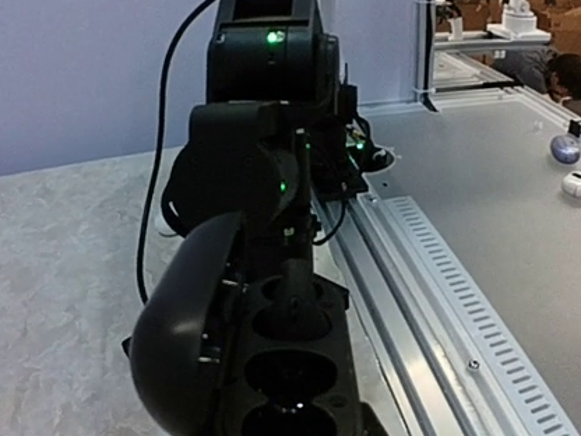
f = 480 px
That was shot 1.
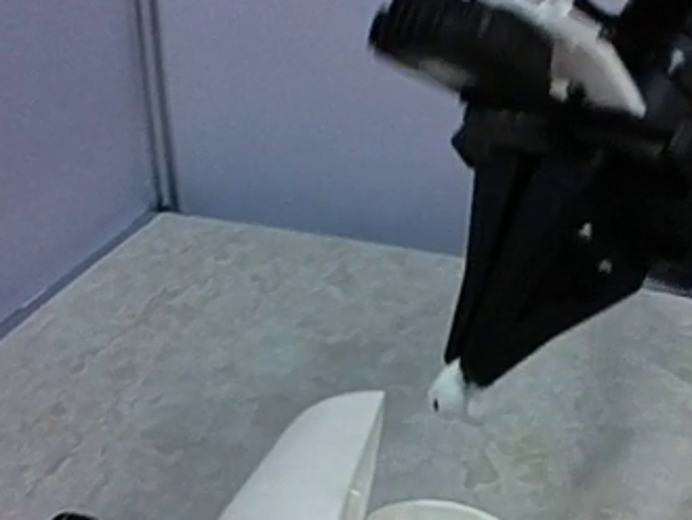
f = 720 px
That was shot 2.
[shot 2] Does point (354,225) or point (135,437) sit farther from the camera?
point (354,225)
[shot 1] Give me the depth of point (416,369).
15 inches
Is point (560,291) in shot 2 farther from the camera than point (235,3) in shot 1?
no
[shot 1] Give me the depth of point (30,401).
14 inches
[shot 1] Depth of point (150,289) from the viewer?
19 inches
